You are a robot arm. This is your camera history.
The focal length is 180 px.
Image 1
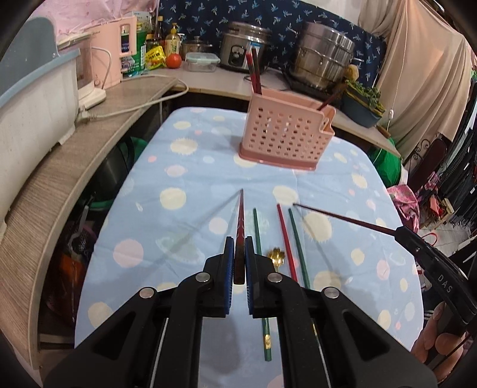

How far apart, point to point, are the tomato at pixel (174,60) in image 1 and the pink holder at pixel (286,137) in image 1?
about 68.6 cm
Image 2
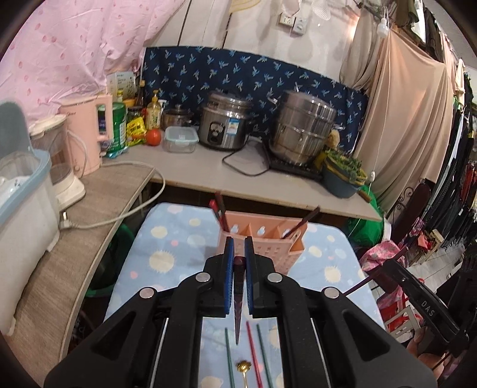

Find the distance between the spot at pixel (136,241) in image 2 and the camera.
about 40.7 cm
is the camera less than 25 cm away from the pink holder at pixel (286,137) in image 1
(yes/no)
no
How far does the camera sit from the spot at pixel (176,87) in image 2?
about 93.1 cm
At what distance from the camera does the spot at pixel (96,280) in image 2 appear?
about 40.4 cm
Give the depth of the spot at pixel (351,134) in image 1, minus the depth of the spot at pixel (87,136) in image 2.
29.7 cm
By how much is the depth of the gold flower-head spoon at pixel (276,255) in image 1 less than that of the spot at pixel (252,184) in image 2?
42.9 cm
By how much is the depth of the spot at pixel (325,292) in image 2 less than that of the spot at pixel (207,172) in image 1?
27.7 cm
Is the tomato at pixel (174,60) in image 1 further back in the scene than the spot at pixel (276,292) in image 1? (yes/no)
yes
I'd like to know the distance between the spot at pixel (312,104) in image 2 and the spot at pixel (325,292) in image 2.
about 74.8 cm
